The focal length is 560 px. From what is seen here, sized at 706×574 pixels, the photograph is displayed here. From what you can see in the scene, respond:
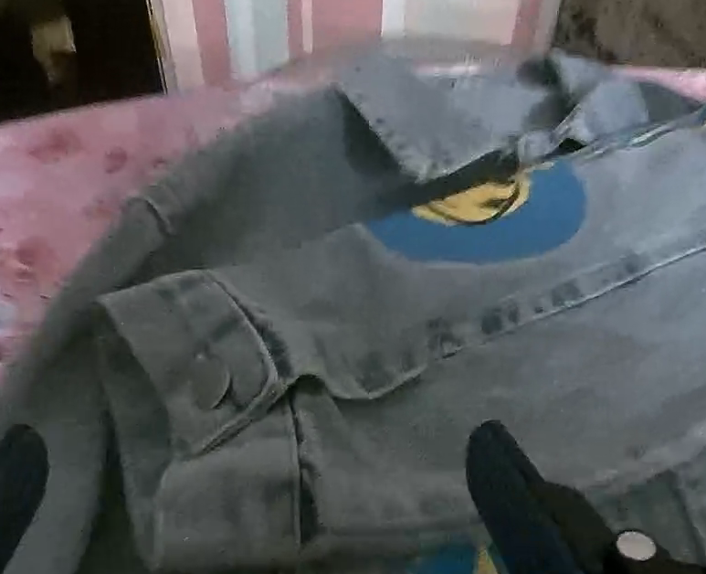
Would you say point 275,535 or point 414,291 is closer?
point 275,535

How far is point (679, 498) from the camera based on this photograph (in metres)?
0.17

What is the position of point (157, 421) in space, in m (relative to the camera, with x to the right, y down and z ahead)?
(-0.059, 0.042, 0.162)

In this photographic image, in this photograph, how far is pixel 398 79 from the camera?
285mm

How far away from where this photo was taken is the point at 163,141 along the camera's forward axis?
0.30 m

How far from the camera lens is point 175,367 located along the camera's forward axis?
16.4 cm

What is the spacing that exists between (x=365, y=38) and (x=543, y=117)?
0.61m

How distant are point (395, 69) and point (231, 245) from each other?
0.14m

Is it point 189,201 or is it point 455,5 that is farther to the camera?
point 455,5

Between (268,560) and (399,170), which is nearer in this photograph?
(268,560)

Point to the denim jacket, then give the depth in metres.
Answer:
[571, 352], 0.202 metres

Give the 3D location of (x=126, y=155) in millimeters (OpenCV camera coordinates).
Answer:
(-125, -74, 292)

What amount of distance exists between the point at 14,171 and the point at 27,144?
0.03 m

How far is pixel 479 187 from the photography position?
0.776ft

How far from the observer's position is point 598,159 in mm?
250

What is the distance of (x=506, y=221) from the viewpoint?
0.23 metres

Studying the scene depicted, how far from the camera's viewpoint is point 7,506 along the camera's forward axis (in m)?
0.08
